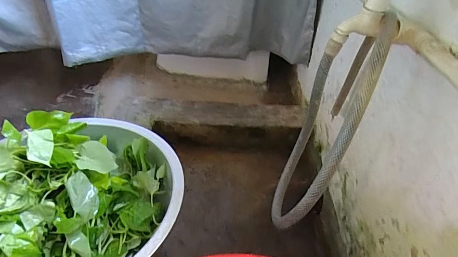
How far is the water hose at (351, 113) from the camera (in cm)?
47.1
